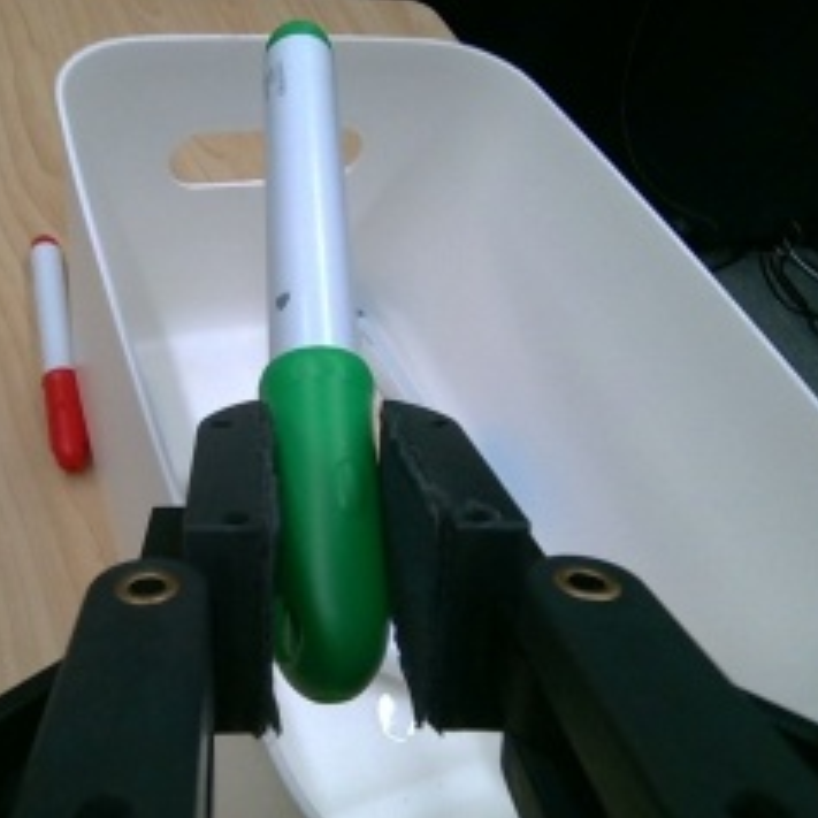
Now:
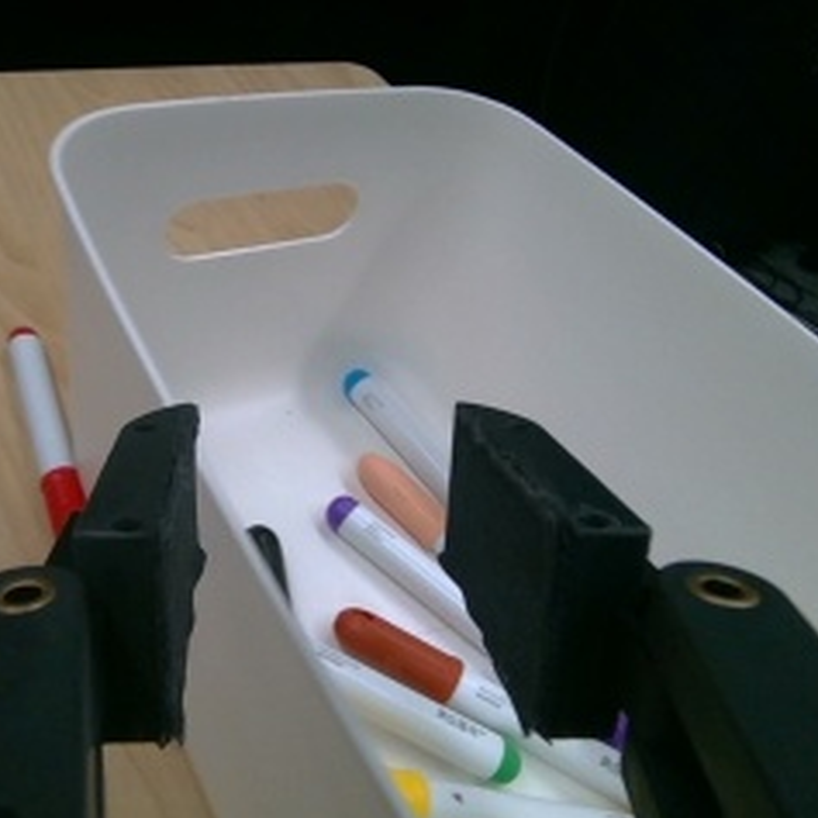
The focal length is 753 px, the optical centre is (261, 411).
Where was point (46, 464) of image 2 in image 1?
[49, 363]
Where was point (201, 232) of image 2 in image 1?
[230, 161]
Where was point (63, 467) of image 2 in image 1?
[63, 368]
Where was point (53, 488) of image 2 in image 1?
[52, 385]
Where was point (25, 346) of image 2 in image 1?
[46, 254]
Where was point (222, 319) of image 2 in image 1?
[224, 247]
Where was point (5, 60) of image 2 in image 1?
out of view
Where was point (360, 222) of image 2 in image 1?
[364, 168]
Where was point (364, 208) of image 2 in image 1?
[368, 154]
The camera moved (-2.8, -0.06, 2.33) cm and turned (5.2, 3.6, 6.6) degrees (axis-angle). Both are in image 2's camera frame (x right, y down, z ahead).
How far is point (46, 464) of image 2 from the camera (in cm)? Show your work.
In image 1: (49, 363)
Lens distortion: small
Corrected for the turn = (49, 363) rotated by (-5.2, -3.6, -6.6) degrees = (-3, 459)
Parallax in x = -3 - 46 = -49 px
Pixels from centre = -3 - 261 = -264 px
Depth = (focal length * move right - pixels from centre * move ahead) / parallax = (753 * (-2.8) - (-264) * 2.33) / (-49) = (-2108.4 - (-615.12)) / (-49) = -1493.28 / (-49) = 30.5 cm
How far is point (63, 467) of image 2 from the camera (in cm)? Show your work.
In image 1: (63, 368)
Lens distortion: small
Corrected for the turn = (63, 368) rotated by (-5.2, -3.6, -6.6) degrees = (12, 462)
Parallax in x = 12 - 63 = -51 px
Pixels from centre = 12 - 261 = -249 px
Depth = (focal length * move right - pixels from centre * move ahead) / parallax = (753 * (-2.8) - (-249) * 2.33) / (-51) = (-2108.4 - (-580.17)) / (-51) = -1528.23 / (-51) = 30.0 cm
